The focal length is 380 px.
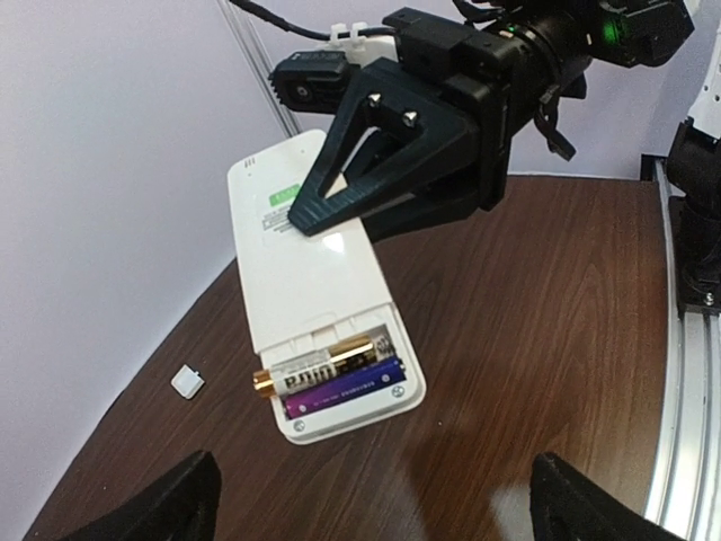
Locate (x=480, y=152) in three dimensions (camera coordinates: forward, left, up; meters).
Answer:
(0.142, -0.044, 0.052)

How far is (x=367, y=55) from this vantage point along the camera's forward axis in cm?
17.9

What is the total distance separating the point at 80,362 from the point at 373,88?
2.092 feet

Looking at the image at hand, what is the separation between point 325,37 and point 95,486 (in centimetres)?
61.9

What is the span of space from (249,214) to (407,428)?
258mm

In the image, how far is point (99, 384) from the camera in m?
0.53

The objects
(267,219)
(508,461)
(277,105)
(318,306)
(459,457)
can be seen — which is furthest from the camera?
(277,105)

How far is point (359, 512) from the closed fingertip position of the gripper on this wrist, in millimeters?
246

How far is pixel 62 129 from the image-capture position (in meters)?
0.43

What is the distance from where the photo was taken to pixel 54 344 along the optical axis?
461 millimetres

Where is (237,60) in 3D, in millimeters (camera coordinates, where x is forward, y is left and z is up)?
(677, 282, 470)

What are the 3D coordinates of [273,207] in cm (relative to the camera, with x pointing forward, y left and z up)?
(15.7, 4.1, 3.2)

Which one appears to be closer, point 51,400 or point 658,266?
point 658,266

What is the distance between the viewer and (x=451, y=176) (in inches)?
6.52

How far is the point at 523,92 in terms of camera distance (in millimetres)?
148

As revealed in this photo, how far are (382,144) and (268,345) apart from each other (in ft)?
0.34

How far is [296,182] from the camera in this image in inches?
6.30

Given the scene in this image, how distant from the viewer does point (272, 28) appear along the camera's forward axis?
64.3 centimetres

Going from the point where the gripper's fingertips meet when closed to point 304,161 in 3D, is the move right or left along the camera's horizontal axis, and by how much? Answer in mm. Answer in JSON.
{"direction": "left", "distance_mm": 31}

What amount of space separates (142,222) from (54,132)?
22.6 cm

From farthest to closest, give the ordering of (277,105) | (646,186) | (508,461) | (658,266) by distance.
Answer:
1. (277,105)
2. (646,186)
3. (658,266)
4. (508,461)

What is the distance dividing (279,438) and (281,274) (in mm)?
294

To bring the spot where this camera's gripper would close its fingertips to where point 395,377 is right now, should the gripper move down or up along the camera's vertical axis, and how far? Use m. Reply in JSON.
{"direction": "up", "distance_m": 0.022}

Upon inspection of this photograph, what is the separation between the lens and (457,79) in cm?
12.7

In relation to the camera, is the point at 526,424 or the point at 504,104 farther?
the point at 526,424

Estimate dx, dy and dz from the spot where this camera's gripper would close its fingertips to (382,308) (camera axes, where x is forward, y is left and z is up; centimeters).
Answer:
(3.8, -0.3, 4.4)

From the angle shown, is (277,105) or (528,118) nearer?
(528,118)
